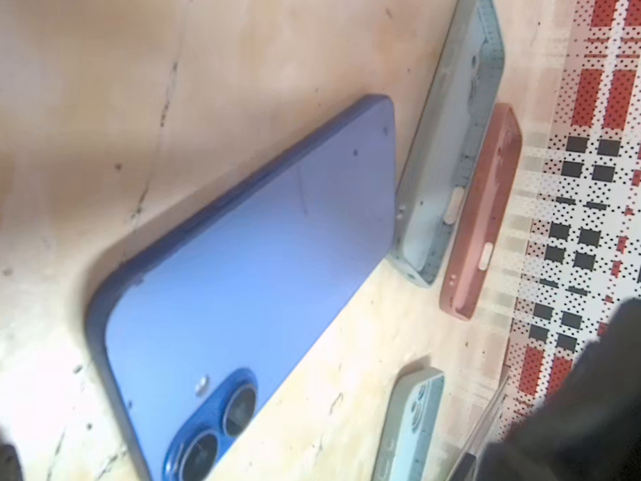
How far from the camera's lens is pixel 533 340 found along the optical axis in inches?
28.84

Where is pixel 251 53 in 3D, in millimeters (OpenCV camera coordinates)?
(-20, -49, 126)

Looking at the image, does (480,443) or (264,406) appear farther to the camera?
(480,443)

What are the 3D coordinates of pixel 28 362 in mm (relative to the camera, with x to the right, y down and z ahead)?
(-60, 23, 89)

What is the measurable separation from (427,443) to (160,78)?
0.323 metres

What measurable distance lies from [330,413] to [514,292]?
0.462 m

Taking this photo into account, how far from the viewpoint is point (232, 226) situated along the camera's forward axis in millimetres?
127

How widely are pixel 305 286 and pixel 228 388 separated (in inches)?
1.70

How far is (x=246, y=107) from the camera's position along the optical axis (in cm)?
12.9

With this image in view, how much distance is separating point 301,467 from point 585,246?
0.589 metres

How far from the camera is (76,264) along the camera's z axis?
0.094m

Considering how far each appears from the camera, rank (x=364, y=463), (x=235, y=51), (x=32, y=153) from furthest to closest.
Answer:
1. (x=364, y=463)
2. (x=235, y=51)
3. (x=32, y=153)

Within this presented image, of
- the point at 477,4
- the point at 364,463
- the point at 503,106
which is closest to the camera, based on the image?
the point at 477,4

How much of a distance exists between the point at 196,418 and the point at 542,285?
0.674m

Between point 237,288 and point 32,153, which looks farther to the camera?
point 237,288

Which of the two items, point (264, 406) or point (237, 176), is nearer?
point (237, 176)

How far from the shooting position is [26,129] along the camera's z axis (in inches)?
3.07

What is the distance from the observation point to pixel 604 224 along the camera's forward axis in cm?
66.6

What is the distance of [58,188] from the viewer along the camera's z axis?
0.086 m

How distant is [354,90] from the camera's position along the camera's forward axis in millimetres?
180

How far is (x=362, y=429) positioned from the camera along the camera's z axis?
0.882 feet

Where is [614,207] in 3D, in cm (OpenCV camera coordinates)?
(36.2, -4.2, 65.8)

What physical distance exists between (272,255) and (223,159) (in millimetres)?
34
